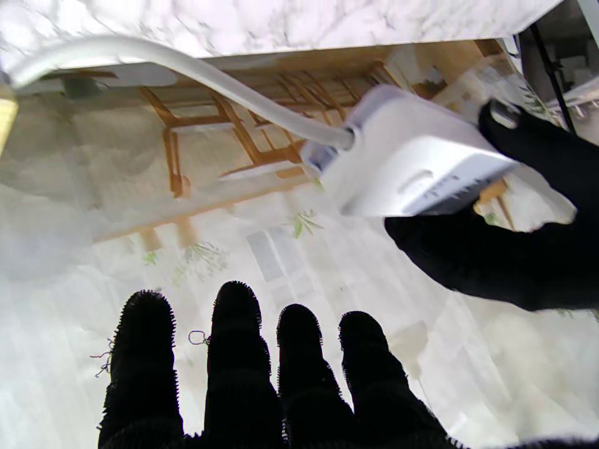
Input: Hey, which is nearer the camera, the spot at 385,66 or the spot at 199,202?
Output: the spot at 199,202
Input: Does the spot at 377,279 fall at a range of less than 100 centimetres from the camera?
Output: yep
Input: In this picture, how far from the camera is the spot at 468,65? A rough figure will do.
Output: approx. 118 centimetres
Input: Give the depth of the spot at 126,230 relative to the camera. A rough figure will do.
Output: approx. 58 centimetres
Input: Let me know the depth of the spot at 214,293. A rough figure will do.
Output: approx. 58 centimetres
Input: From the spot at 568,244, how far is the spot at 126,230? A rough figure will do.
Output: approx. 59 centimetres
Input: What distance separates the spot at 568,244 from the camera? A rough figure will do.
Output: approx. 16 centimetres
